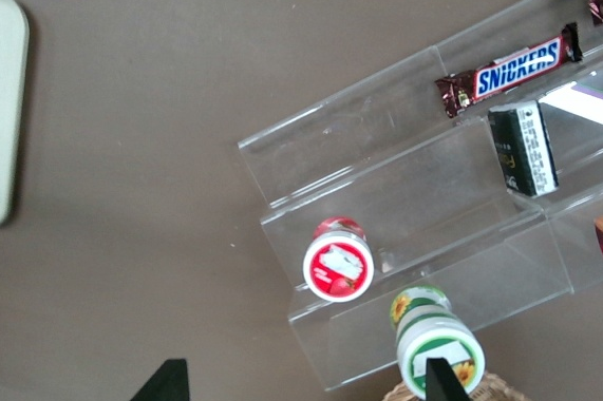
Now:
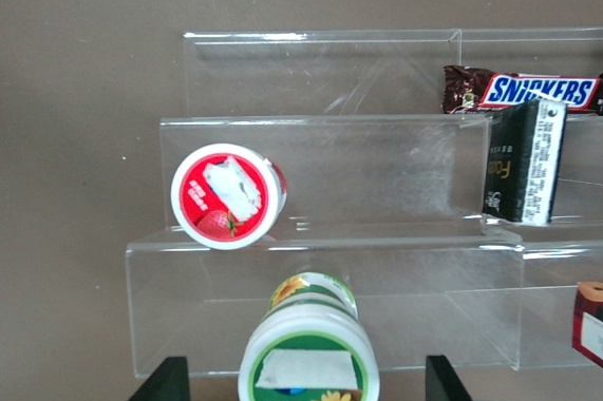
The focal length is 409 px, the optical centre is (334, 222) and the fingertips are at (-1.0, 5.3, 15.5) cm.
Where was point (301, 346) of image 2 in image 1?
[429, 348]
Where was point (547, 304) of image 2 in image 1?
[580, 237]
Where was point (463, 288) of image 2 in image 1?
[513, 256]
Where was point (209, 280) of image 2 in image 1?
[346, 316]
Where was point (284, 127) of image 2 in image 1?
[342, 190]
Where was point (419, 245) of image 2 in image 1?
[471, 241]
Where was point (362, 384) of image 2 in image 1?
[472, 354]
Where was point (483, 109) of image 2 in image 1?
[478, 101]
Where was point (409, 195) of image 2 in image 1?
[449, 197]
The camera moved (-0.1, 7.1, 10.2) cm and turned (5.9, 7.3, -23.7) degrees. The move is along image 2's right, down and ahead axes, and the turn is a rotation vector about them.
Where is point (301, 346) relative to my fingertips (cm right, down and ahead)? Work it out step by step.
Match in image 1: (429, 348)
Lens distortion: small
With the camera's turn undone = (429, 348) rotated by (-5.9, -7.3, 23.7) degrees = (311, 411)
Shift in y = 411 − 346 = 65 px
Pixels from centre = 411 − 222 = 189 px
Depth = (focal length × move down − pixels from centre × move ahead) / shift = (409 × 7.1 − 189 × 10.2) / 65 = (2903.9 − 1927.8) / 65 = 976.1 / 65 = 15.0 cm
Right of the camera = (x − centre x) × depth / focal length = (301 − 334) × 15.0 / 409 = -1.2 cm
Down from the camera = (y − centre y) × depth / focal length = (346 − 222) × 15.0 / 409 = 4.5 cm
Offset = (right, down, depth) − fingertips = (-1.2, 4.5, 15.0) − (-1.0, 5.3, 15.5) = (-0.2, -0.8, -0.5) cm
Would closing now pinch that exact spot? yes
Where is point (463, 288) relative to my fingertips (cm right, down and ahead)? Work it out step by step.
Match in image 1: (513, 256)
Lens distortion: small
With the camera's turn undone = (513, 256) rotated by (-5.9, -7.3, 23.7) degrees = (422, 353)
Shift in y = 353 − 288 = 65 px
Pixels from centre = 353 − 222 = 131 px
Depth = (focal length × move down − pixels from centre × move ahead) / shift = (409 × 7.1 − 131 × 10.2) / 65 = (2903.9 − 1336.2) / 65 = 1567.7 / 65 = 24.1 cm
Right of the camera = (x − centre x) × depth / focal length = (463 − 334) × 24.1 / 409 = 7.6 cm
Down from the camera = (y − centre y) × depth / focal length = (288 − 222) × 24.1 / 409 = 3.9 cm
Offset = (right, down, depth) − fingertips = (7.6, 3.9, 24.1) − (-1.0, 5.3, 15.5) = (8.6, -1.4, 8.6) cm
Would closing now pinch that exact spot? no
